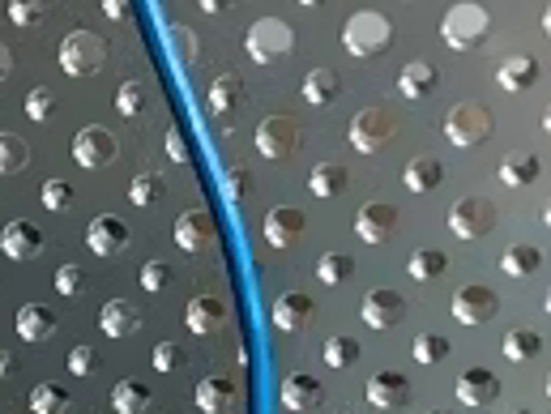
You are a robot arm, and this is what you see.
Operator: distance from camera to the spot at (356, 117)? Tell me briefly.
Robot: I'd say 10.7 inches.
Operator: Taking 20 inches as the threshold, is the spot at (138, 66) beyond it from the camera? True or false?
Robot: false
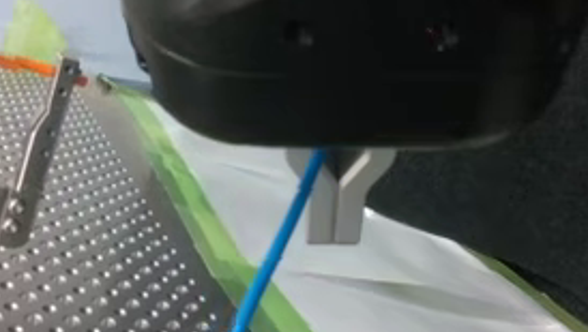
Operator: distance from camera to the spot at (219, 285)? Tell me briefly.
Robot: I'd say 17.8 inches.
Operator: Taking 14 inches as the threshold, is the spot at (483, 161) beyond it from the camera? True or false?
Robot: true
